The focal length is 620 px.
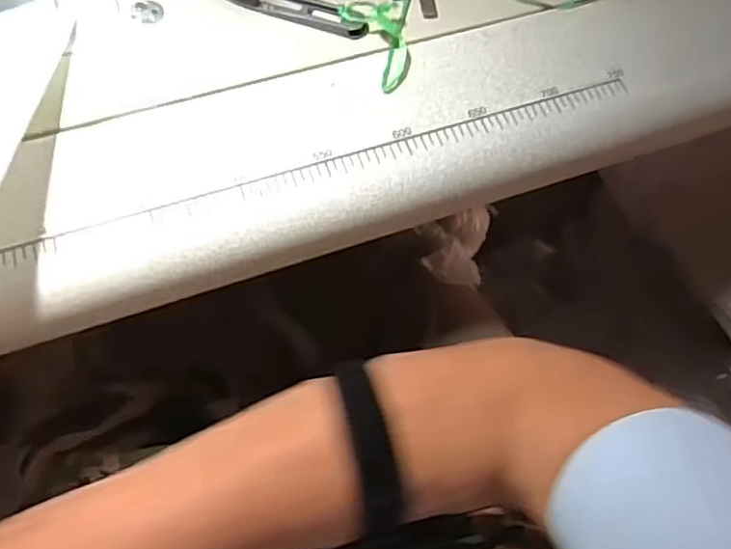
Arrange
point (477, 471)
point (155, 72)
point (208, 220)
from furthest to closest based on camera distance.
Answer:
point (155, 72) → point (208, 220) → point (477, 471)

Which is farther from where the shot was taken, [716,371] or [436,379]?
[716,371]

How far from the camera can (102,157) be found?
1.171 feet

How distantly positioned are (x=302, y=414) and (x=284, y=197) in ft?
0.47

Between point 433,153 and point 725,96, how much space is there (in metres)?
0.20

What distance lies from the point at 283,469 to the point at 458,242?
0.35 metres

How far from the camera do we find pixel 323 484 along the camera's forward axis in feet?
0.77

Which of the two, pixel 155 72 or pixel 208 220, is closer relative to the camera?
pixel 208 220

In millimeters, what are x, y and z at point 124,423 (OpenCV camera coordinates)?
(-187, 115, 505)

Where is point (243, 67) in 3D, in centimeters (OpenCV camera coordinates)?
(-7.5, -12.8, 38.2)

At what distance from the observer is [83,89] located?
0.37m

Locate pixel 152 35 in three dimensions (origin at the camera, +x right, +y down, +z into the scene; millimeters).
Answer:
(-132, -150, 388)

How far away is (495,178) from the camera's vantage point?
373 mm

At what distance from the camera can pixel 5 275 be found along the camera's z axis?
0.33 m

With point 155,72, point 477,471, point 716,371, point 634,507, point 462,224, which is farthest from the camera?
point 716,371

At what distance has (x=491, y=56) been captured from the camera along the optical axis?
1.274 feet

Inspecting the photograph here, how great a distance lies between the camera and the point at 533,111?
0.37 metres

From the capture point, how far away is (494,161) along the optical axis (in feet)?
1.21

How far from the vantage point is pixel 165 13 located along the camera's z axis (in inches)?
15.47

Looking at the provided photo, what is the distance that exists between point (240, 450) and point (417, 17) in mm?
291

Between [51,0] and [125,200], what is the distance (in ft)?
0.47

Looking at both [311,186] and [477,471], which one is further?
[311,186]

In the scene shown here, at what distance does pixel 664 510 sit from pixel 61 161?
33.5 centimetres
